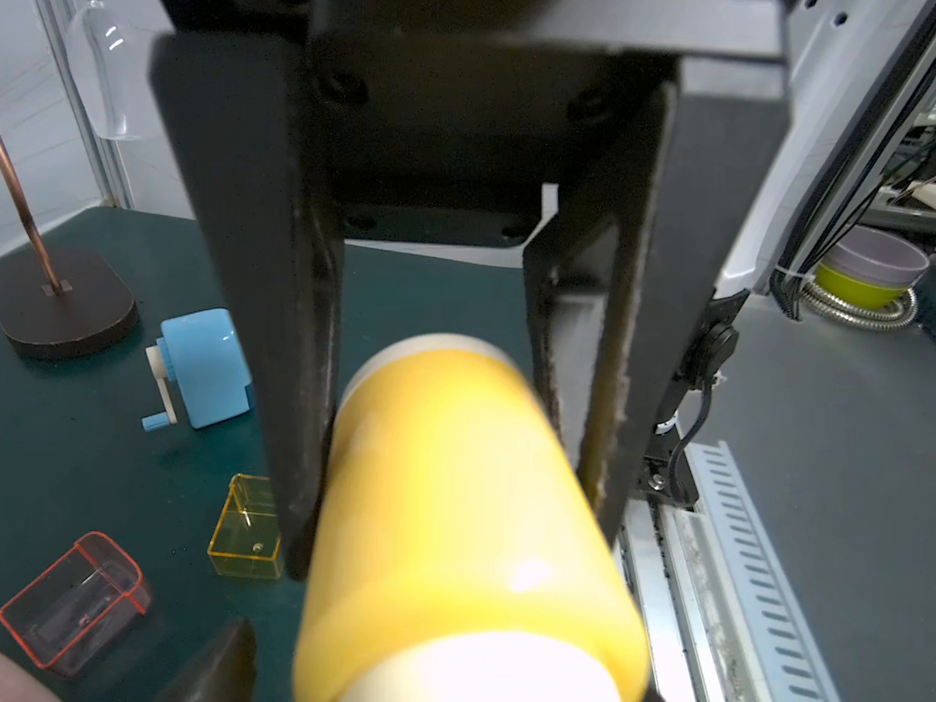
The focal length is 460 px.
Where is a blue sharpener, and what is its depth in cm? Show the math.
Position in the image: (204, 368)
Edges: (192, 314), (197, 429)
Apparent size = sqrt((197 - 192)^2 + (429 - 314)^2) = 115 px
True size ≈ 8.9 cm
Distance from the camera = focal length * true size / apparent size = 460 * 8.9 / 115 = 35.6 cm
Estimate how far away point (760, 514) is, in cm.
37.5
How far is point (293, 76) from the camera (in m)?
0.062
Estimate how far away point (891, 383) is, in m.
0.515
